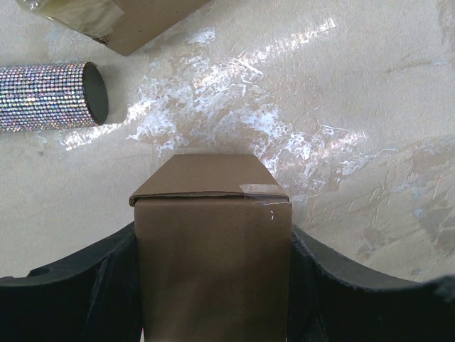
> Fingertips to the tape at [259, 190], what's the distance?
4.4 cm
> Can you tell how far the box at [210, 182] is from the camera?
12.3 cm
